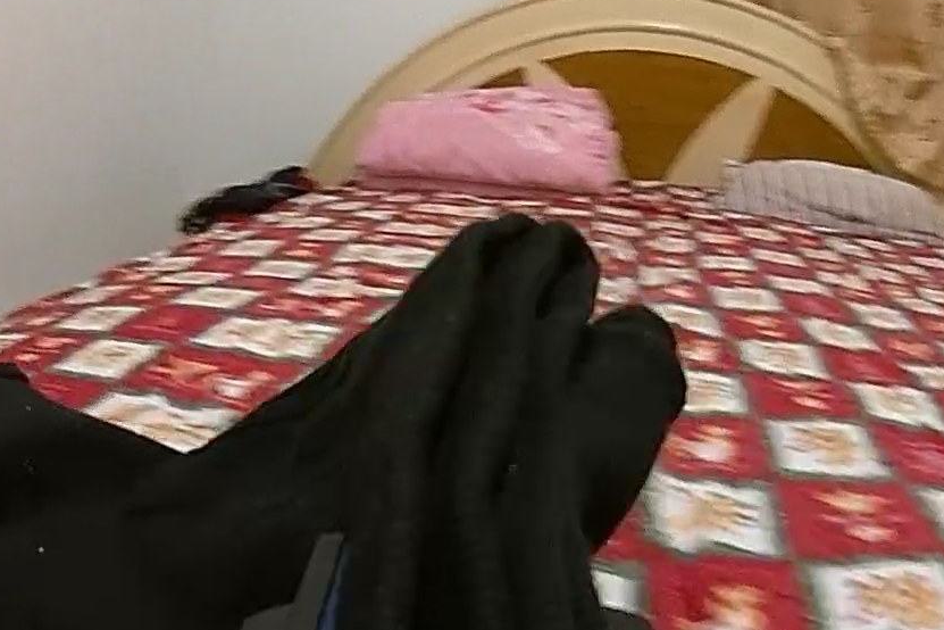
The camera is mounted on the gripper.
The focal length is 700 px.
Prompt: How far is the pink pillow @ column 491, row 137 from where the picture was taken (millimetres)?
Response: Around 1369 mm.

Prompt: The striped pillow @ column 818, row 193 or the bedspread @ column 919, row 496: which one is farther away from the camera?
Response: The striped pillow.

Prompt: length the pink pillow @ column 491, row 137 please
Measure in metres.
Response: Around 0.549 m.

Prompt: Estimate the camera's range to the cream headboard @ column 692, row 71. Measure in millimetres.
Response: Around 1501 mm.

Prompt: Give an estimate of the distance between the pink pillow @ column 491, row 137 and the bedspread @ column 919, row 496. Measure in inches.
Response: Around 46.5 in.

